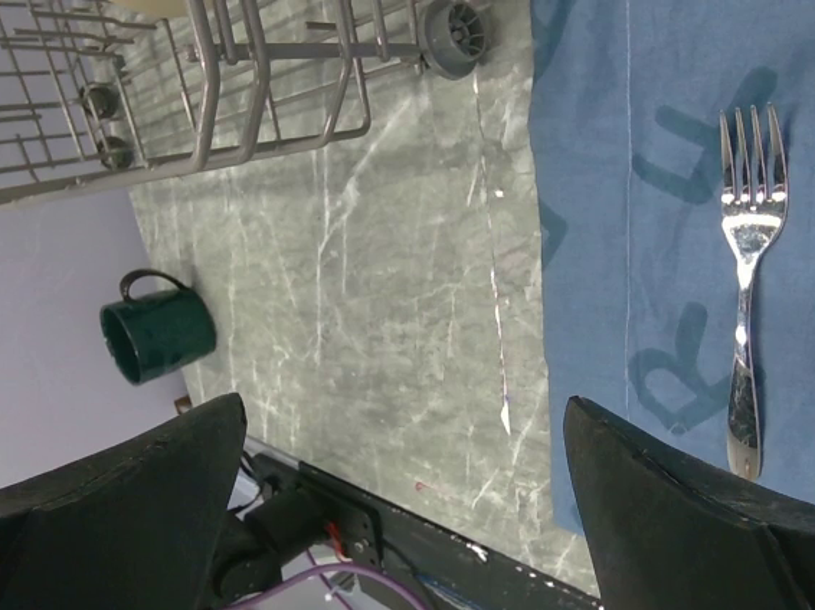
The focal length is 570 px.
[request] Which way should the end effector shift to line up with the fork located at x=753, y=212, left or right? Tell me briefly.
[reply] Right, that's it.
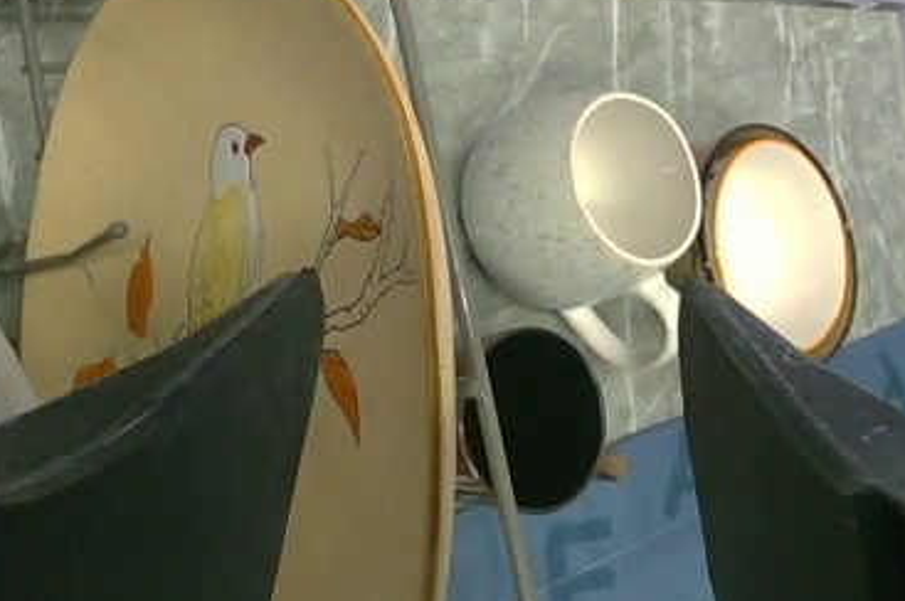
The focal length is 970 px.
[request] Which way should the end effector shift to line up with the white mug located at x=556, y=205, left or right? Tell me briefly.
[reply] Right, that's it.
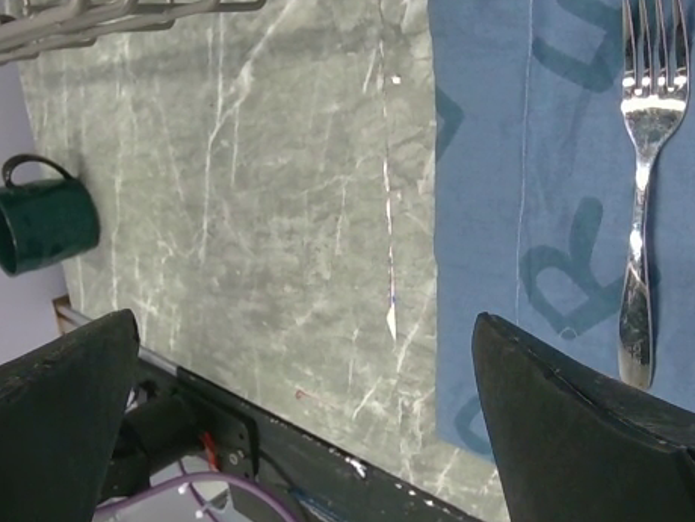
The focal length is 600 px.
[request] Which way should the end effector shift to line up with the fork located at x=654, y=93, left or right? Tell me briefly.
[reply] Right, that's it.
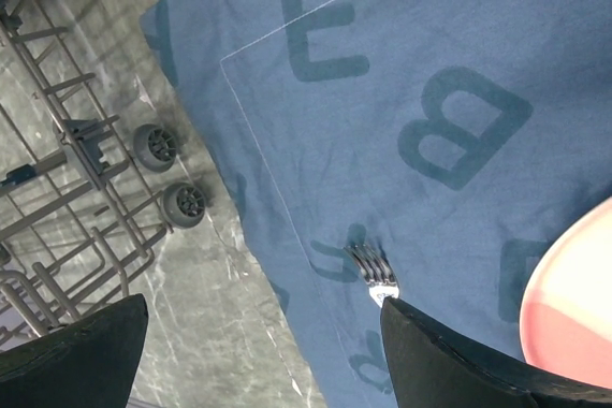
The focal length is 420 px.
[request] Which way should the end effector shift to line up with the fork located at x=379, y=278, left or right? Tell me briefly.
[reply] Right, that's it.
